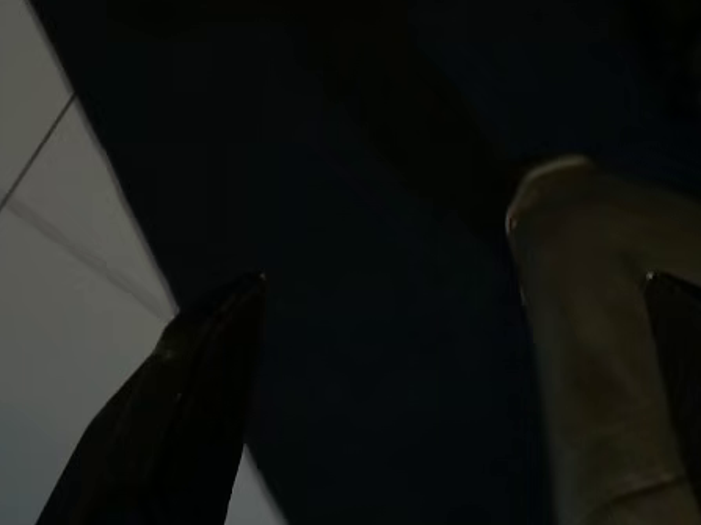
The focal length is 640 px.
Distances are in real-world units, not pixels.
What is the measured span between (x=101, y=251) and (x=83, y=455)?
720 millimetres

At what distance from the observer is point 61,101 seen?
703 millimetres

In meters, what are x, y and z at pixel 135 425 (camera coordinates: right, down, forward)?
(-0.024, 0.018, 0.075)

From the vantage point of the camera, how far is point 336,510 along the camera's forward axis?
812 mm

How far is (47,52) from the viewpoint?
68.9 cm

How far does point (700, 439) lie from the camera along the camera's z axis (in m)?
0.090

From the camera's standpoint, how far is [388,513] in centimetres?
80.7

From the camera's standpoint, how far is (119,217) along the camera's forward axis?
732mm

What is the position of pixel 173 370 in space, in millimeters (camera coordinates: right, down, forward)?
(-22, 13, 82)

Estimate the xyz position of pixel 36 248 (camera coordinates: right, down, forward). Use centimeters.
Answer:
(-35.6, -1.7, 75.7)

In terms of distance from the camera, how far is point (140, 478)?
0.231 feet

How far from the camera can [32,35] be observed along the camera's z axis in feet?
2.249

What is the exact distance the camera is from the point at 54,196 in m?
0.737
